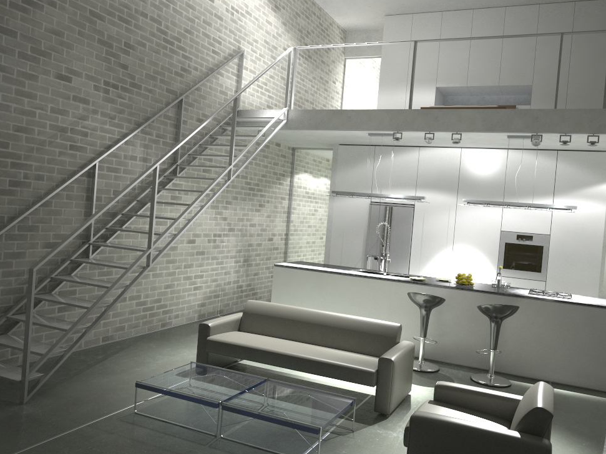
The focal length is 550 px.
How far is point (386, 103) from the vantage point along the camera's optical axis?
11503 millimetres

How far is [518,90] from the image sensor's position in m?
10.8

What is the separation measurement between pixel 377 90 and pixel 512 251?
552cm

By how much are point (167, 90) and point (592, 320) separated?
5910mm

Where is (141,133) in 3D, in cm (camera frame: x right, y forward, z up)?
(-200, 689, 116)

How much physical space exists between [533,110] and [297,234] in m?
5.08

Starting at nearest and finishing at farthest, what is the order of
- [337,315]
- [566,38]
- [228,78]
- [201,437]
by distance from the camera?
1. [201,437]
2. [337,315]
3. [228,78]
4. [566,38]

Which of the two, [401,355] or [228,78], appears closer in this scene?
[401,355]

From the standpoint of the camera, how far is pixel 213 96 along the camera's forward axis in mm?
8203

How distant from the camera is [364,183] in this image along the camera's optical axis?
9459 millimetres

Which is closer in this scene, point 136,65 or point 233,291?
point 136,65

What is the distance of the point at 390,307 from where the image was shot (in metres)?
7.30

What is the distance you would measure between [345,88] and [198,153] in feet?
19.1

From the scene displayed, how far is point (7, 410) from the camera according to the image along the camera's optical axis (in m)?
4.43

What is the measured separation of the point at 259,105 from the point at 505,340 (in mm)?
5438

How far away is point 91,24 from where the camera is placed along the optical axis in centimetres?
602

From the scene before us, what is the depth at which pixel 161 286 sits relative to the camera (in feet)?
24.6

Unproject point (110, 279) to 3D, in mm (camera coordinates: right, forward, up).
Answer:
(-2294, 6622, -621)

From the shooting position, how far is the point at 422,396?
18.4 ft

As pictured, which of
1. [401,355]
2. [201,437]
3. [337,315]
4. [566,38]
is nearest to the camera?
[201,437]

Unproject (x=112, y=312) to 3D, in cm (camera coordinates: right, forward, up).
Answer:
(-230, 669, -103)

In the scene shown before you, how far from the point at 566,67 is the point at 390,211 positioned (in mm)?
4389

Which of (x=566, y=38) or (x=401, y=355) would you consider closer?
(x=401, y=355)
